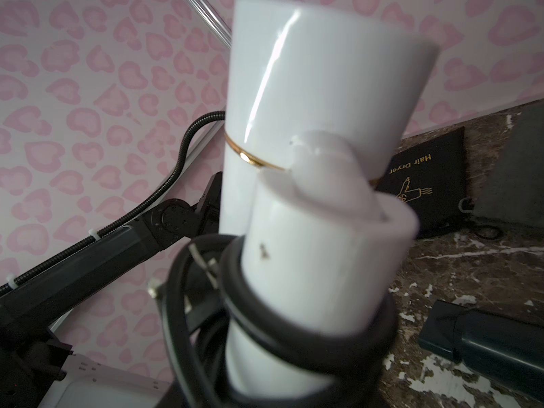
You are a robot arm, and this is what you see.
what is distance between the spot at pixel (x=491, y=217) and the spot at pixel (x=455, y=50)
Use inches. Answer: It's about 13.1 in.
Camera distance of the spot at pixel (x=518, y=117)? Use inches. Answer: That's 16.9 in.
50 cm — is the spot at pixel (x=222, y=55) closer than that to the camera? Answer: No
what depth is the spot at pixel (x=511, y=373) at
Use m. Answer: That's 0.221 m.
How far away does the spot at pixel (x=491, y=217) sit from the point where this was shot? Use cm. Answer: Roughly 34.3 cm from the viewpoint.
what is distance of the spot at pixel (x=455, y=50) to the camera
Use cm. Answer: Close to 46.7 cm.
